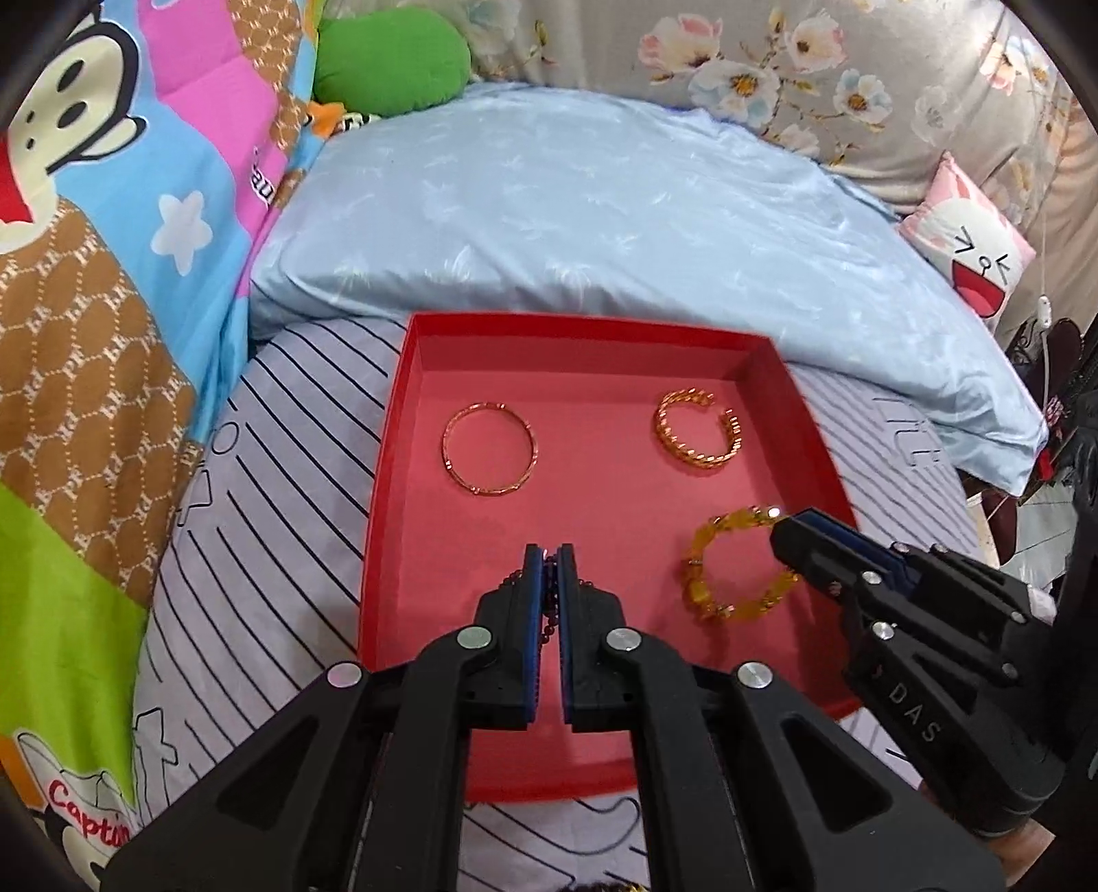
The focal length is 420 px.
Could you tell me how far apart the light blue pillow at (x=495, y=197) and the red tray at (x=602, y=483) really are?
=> 295 millimeters
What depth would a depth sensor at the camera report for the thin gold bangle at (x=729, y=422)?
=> 266 millimeters
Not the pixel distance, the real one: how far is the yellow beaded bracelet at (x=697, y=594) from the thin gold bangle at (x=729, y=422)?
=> 123 millimeters
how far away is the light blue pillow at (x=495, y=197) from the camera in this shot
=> 352 millimeters
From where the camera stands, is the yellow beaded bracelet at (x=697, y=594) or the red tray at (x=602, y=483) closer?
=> The yellow beaded bracelet
